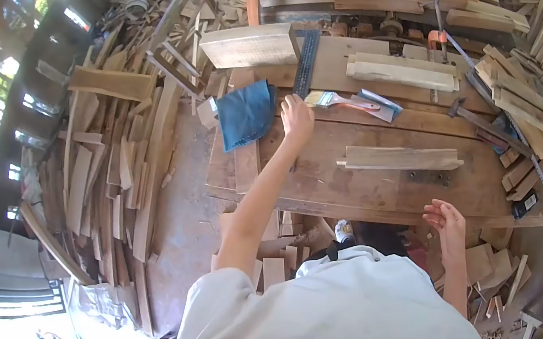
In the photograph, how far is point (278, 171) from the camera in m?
0.467

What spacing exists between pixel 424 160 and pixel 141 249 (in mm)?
2002

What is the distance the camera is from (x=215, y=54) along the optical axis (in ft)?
2.109

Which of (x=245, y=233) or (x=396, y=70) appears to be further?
(x=396, y=70)

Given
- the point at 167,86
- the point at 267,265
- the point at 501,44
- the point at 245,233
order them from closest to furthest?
1. the point at 245,233
2. the point at 501,44
3. the point at 267,265
4. the point at 167,86

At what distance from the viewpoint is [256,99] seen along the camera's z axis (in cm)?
61.0

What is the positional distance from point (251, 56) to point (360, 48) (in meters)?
0.307

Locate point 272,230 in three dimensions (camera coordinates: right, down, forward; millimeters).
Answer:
(-1, 335, 1329)

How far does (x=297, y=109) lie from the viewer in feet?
1.741

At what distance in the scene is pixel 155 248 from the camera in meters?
1.755

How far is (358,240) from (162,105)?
5.787 feet

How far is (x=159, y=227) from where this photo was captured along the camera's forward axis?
1762 mm

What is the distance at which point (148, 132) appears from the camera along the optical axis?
5.934 feet

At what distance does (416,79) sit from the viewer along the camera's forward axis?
50.8 centimetres

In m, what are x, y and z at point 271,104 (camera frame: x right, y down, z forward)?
(-0.003, -0.166, 0.608)

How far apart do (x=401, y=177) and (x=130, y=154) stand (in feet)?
6.188

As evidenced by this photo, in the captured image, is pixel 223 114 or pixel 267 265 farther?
pixel 267 265

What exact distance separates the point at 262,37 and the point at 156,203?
1639 mm

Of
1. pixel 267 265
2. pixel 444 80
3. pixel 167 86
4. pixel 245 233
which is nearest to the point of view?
pixel 245 233

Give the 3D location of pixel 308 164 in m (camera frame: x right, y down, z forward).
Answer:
(0.090, -0.012, 0.587)

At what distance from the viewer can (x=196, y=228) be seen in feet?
5.423

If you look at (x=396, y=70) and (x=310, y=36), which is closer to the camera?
(x=396, y=70)

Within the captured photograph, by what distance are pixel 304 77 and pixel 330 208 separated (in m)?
0.360
